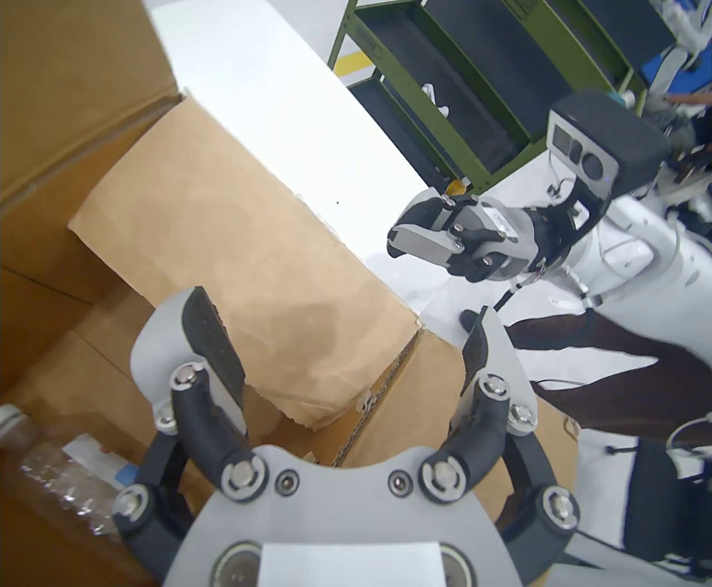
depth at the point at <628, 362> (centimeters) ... 153.1
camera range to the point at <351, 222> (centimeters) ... 38.9
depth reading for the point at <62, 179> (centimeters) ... 14.2
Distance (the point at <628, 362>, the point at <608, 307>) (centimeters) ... 197.1
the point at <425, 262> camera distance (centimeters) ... 42.4
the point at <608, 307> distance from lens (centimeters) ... 28.2
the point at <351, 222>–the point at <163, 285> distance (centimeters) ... 26.8
